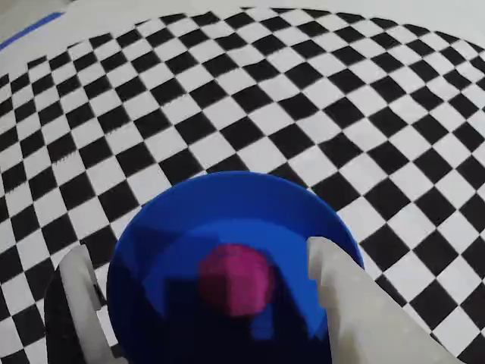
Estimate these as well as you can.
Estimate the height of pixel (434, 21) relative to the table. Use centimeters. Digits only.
0.0

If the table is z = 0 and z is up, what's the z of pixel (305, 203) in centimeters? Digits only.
3.3

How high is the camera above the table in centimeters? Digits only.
18.8

